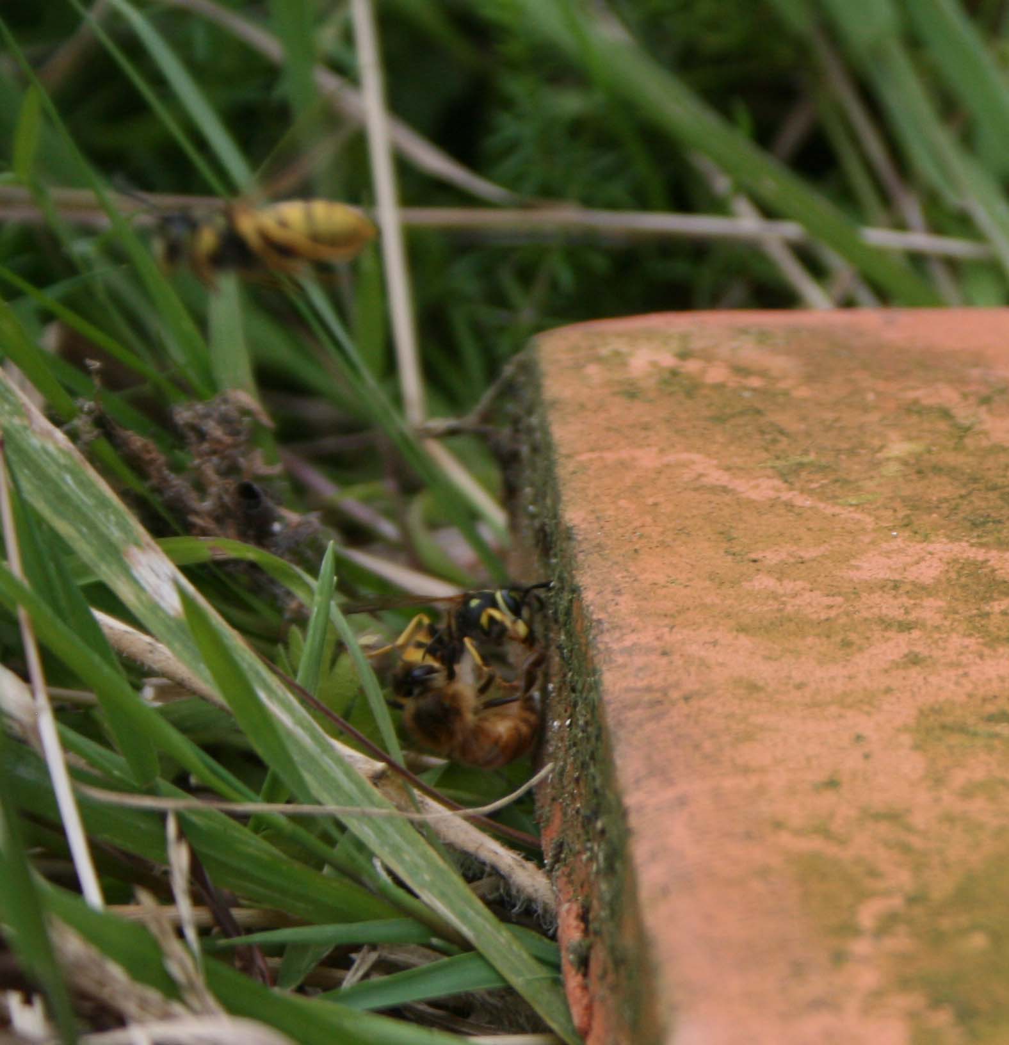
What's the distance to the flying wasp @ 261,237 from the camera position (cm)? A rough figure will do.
12 centimetres

